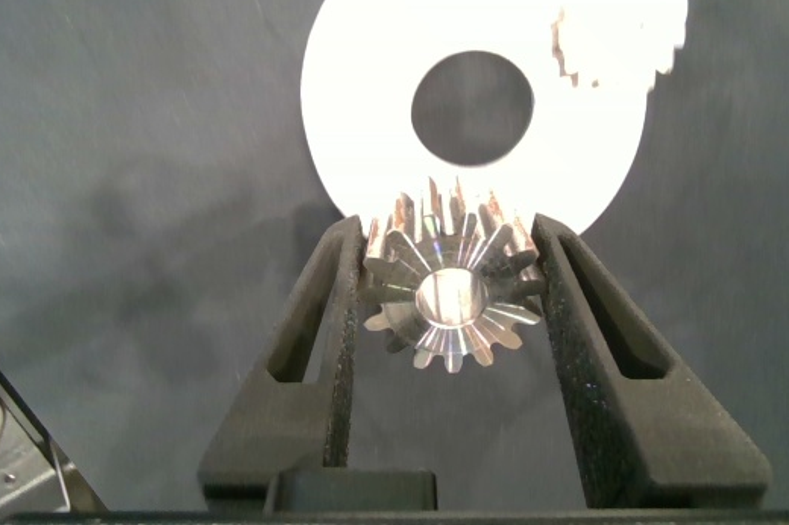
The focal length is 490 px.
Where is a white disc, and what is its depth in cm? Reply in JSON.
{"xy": [398, 25], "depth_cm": 19.3}
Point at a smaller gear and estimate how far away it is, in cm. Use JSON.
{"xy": [451, 255], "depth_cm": 10.8}
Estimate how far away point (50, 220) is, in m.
0.228
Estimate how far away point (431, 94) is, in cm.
20.3
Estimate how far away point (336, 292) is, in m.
0.099
